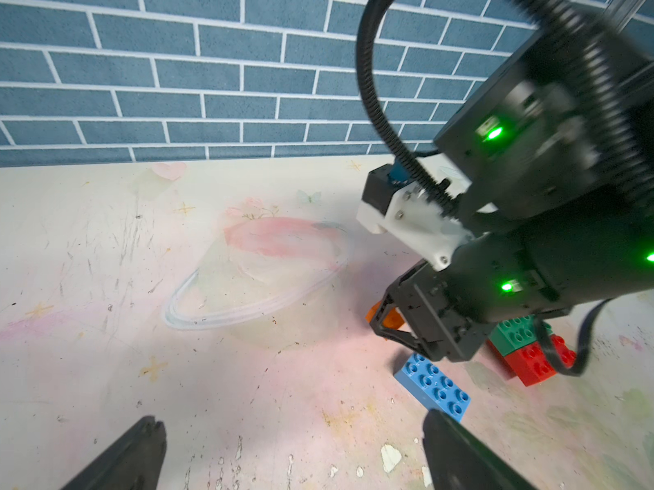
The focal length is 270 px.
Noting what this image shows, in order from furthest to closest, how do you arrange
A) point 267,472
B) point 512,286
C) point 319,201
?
point 319,201 → point 267,472 → point 512,286

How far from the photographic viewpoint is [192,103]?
16.36 inches

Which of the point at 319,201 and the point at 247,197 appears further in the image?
the point at 319,201

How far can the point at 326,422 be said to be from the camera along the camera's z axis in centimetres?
24.6

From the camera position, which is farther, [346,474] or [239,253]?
[239,253]

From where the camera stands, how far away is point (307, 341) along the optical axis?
29.1 centimetres

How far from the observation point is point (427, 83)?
554 mm

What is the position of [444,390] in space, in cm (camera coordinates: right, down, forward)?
(10.8, 12.7, 26.5)

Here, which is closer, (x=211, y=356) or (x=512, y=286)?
(x=512, y=286)

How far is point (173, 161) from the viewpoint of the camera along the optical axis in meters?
0.427

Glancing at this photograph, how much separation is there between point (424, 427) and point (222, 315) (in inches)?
9.51

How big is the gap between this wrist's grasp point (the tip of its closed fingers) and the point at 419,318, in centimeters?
13.0

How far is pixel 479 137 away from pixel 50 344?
36.3 cm

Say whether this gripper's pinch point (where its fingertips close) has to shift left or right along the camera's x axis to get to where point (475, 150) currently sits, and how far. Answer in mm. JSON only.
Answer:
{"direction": "right", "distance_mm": 77}

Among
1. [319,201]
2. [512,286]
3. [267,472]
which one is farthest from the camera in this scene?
[319,201]

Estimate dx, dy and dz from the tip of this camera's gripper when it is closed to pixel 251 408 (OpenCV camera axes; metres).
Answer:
(-0.057, 0.084, 0.145)

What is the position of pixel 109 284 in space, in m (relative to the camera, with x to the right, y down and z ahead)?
(-0.241, 0.041, 0.274)

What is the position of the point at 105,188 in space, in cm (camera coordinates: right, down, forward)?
(-31.4, -7.5, 35.8)

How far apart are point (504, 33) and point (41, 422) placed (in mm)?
799

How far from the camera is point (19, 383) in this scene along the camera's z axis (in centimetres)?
19.9

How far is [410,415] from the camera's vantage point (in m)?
0.269

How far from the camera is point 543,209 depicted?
12.7cm

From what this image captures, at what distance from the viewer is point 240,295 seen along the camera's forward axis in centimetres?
30.5

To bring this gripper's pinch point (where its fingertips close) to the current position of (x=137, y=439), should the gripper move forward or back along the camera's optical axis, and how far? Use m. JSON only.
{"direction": "back", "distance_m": 0.022}

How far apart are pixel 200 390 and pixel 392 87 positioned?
0.540 metres

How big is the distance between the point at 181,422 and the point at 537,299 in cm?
26.7

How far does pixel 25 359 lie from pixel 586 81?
15.74 inches
